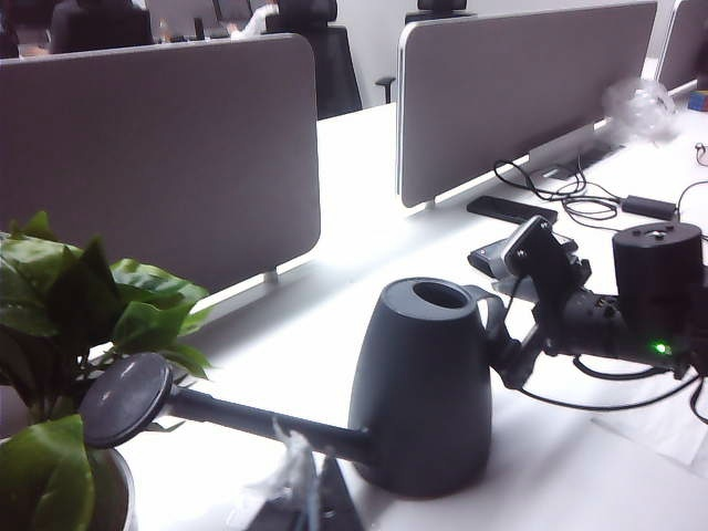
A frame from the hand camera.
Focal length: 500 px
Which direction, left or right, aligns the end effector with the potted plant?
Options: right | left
left
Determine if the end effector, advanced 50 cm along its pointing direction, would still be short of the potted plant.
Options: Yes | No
No
